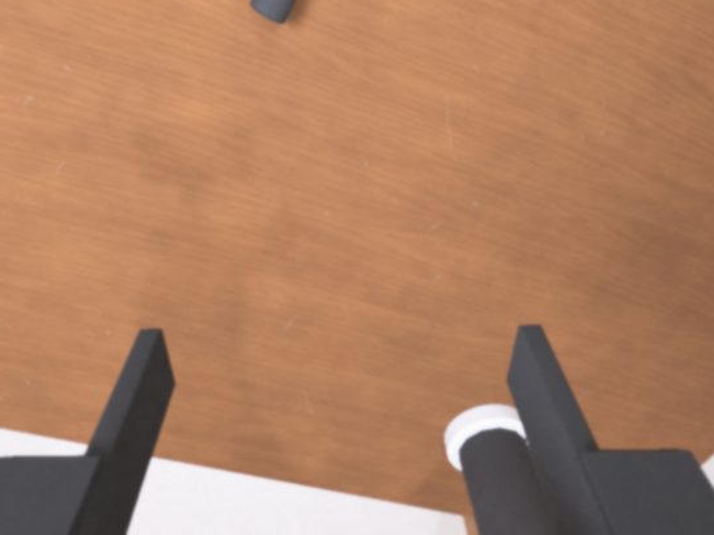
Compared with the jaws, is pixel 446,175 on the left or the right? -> right
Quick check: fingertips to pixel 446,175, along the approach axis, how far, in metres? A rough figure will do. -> about 0.30 metres
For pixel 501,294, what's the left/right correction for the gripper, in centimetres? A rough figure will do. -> right by 14 centimetres
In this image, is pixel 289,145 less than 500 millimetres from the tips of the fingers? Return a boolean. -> true
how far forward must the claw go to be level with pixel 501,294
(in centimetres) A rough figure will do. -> about 30 centimetres
